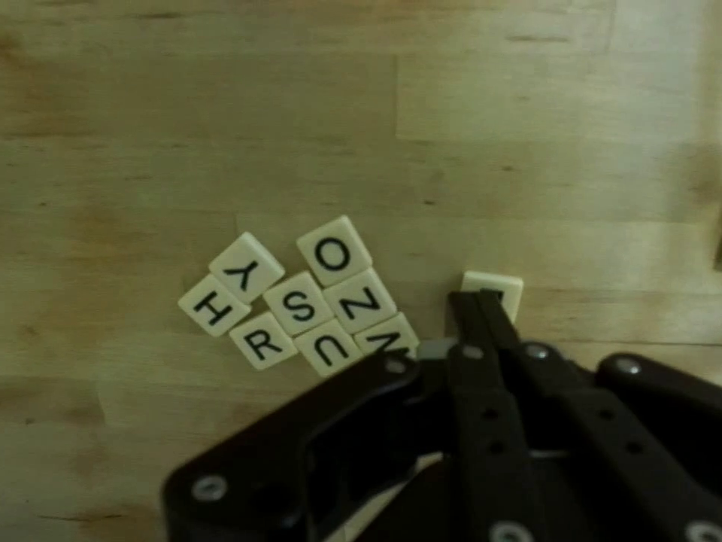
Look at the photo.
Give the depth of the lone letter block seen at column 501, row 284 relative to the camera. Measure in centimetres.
around 17.4 cm
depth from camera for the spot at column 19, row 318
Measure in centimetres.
around 20.3 cm
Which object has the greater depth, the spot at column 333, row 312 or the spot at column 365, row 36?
the spot at column 333, row 312
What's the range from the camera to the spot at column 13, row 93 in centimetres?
around 16.7 cm
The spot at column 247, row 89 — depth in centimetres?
around 15.9 cm
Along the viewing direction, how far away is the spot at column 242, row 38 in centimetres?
around 15.3 cm
